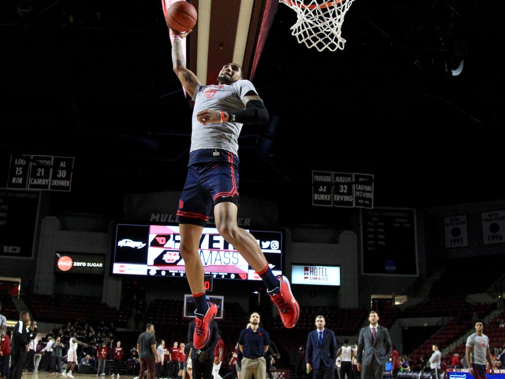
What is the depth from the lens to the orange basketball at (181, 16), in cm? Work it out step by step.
Opposite edges: (181, 0), (181, 32)
True span across the view: about 25.1 cm
Apparent span = 32 - 0 = 32 px
Focal length: about 550 px
Distance from the camera = focal length * true span / apparent span = 550 * 25.1 / 32 = 431.4 cm
